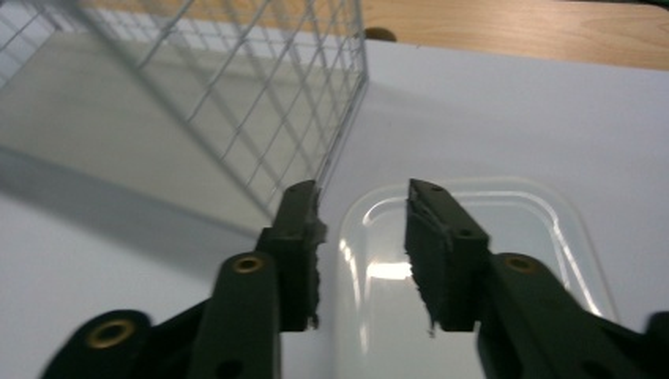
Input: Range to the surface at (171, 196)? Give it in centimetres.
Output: The surface at (171, 196) sits about 26.8 centimetres away.
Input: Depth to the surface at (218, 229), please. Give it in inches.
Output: Maybe 10.3 inches.
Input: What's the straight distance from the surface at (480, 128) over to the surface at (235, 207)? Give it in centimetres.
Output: 19.3 centimetres
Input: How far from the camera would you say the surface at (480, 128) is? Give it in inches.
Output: About 10.2 inches from the camera.
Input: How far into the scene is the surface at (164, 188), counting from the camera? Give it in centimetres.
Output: It's roughly 27.3 centimetres from the lens.
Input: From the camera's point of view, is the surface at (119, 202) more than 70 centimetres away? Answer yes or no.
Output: no
